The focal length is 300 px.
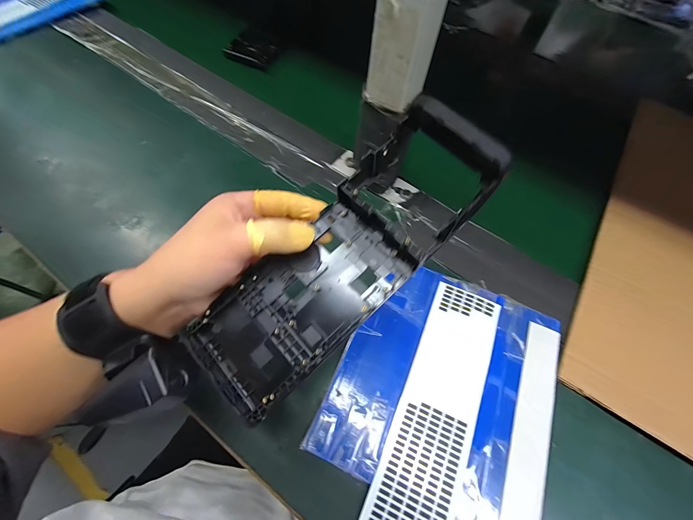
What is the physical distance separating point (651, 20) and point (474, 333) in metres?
0.93

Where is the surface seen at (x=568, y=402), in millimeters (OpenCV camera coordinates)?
(204, 131, 275)

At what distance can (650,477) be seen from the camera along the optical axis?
0.843 feet

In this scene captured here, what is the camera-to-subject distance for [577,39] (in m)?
1.11

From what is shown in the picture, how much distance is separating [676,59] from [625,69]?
14.6 centimetres

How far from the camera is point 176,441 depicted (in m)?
0.43

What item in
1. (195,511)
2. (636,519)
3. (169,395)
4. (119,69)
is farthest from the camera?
(119,69)

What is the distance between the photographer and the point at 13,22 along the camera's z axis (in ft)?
1.75

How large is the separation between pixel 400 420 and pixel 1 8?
95.3 centimetres

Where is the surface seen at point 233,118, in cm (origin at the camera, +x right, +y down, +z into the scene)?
(-16.7, -20.8, 44.0)

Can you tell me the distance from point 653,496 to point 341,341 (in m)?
0.31

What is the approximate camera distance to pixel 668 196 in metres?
0.57

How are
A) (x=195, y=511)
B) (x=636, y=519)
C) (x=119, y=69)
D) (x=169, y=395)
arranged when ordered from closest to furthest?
1. (x=169, y=395)
2. (x=636, y=519)
3. (x=195, y=511)
4. (x=119, y=69)

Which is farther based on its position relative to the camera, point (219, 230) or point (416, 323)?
point (416, 323)

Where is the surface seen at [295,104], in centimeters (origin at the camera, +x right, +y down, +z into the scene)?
(-12.2, -37.7, 72.2)

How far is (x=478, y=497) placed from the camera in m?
0.24

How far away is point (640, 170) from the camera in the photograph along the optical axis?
0.59 m

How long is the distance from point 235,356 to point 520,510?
25.6cm

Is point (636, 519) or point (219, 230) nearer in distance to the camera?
point (219, 230)

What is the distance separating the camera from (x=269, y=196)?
0.702 feet

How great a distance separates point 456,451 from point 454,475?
17 millimetres

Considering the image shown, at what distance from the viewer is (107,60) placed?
492mm

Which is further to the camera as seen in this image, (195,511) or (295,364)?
(195,511)
